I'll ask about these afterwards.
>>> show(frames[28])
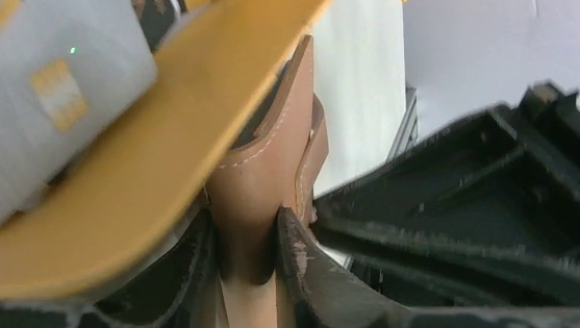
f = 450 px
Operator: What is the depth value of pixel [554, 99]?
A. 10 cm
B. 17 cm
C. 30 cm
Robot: B
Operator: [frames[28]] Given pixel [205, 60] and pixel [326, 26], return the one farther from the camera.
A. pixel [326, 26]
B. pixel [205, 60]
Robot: A
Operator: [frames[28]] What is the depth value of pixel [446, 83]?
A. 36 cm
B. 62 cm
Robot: B
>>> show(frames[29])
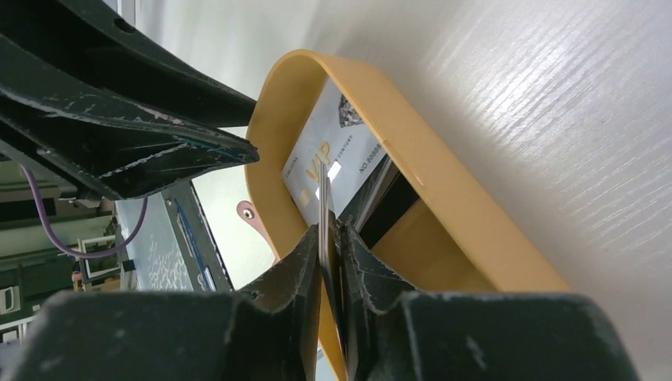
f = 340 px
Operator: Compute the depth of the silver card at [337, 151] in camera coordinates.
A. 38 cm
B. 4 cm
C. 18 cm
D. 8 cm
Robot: C
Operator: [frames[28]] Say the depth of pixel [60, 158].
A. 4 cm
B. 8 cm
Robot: B
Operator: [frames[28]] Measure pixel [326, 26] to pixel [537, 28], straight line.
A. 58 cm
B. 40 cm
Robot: B
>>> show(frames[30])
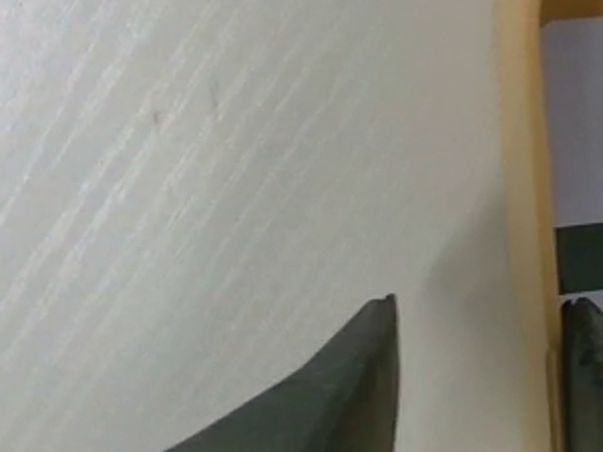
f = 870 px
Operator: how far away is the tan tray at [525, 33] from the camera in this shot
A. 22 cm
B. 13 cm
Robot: B
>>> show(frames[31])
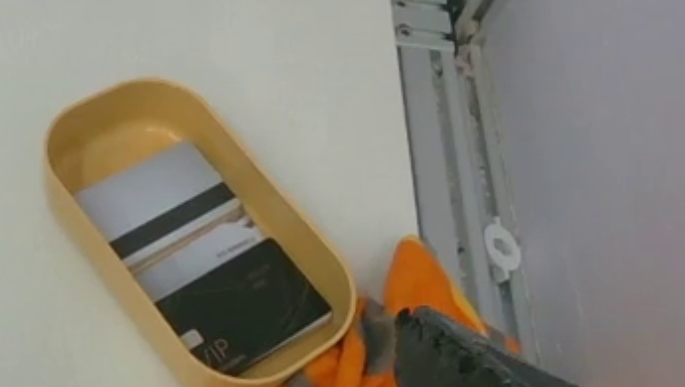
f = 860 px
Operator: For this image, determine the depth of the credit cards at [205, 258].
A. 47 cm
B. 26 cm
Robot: A
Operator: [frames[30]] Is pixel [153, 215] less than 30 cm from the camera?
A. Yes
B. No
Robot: A
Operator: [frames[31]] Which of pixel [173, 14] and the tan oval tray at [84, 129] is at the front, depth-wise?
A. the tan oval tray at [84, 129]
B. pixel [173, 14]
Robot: A
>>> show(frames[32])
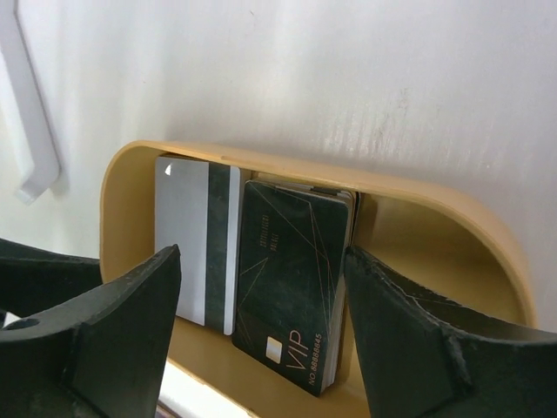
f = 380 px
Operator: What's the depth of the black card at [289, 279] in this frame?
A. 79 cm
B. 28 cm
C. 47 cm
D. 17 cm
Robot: D
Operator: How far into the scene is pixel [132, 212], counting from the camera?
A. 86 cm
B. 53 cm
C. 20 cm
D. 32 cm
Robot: C
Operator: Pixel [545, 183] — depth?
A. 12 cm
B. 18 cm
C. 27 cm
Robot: A
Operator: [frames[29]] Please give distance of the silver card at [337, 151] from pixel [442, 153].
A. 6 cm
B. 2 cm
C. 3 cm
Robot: A
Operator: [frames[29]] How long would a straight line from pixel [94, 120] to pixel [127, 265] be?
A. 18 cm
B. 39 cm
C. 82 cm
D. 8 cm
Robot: C
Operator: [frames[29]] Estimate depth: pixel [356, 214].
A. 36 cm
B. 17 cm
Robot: B
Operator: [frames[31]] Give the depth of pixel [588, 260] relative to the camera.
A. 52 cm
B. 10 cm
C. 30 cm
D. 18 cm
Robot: A
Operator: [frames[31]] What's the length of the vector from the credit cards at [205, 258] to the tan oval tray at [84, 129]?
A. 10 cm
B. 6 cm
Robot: A
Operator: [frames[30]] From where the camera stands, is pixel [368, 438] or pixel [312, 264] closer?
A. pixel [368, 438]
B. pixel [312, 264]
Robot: A
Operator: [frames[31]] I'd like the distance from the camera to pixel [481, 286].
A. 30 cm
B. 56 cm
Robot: B
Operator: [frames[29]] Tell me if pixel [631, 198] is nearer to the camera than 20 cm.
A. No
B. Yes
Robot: B
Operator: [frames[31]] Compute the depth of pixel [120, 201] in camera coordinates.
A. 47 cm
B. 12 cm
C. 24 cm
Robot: A
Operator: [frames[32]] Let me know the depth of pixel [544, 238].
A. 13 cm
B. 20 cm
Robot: A
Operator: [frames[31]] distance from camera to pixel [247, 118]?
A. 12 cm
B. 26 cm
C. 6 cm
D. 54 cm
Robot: D
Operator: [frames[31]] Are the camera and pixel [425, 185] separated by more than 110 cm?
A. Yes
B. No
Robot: B
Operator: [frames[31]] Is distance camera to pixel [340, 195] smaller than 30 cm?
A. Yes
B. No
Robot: B
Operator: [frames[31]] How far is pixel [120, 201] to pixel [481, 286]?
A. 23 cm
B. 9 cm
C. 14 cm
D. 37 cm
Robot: A
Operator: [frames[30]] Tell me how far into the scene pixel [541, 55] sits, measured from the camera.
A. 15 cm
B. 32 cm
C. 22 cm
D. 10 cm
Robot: A
